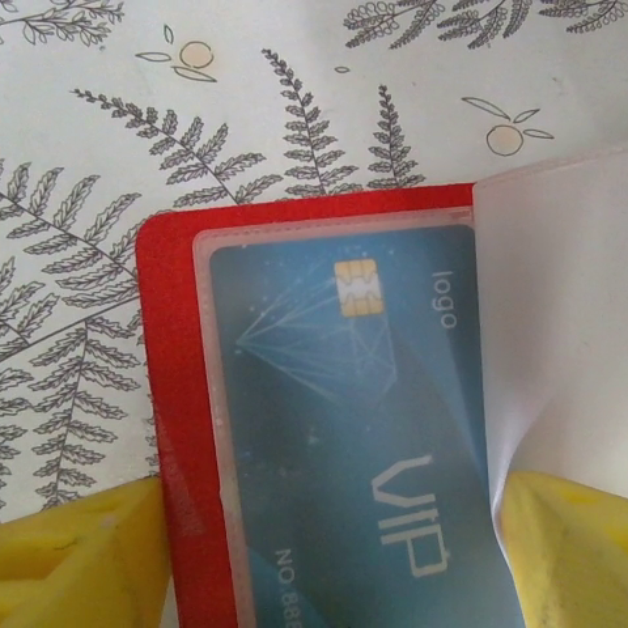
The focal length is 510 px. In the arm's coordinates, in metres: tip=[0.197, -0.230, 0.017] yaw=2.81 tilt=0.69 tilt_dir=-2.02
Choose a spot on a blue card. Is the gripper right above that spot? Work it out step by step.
Blue card: at (351, 432)
Going straight down, the gripper lands at: (340, 501)
Error right in the picture ≈ 0.002 m
Error up in the picture ≈ 0.013 m
Picture right, in the arm's axes = (cos(yaw), sin(yaw)) = (cos(2.81), sin(2.81)) = (-0.946, 0.326)
Picture up, in the arm's axes = (-sin(yaw), cos(yaw)) = (-0.326, -0.946)
Move = error right * picture right + error up * picture up = 0.002 * (-0.946, 0.326) + 0.013 * (-0.326, -0.946) = (-0.006, -0.012) m
Target = tip + move = (0.197, -0.230) + (-0.006, -0.012) = (0.191, -0.242) m
Distance to move = sqrt((-0.006)^2 + (-0.012)^2) = 0.013 m
Lined up (within 0.02 m)? 0.013 < 0.02, so yes
